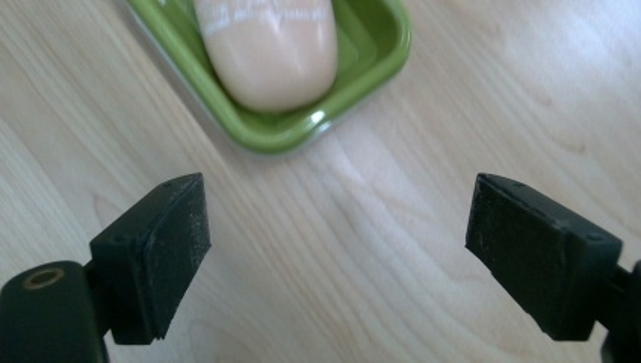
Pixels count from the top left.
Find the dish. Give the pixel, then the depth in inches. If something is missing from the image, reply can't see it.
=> <303, 132>, 5.3 in
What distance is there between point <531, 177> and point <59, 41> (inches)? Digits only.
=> 10.0
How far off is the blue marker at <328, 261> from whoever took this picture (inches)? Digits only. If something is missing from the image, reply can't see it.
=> can't see it
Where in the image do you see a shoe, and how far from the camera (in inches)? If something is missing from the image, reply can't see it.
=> can't see it
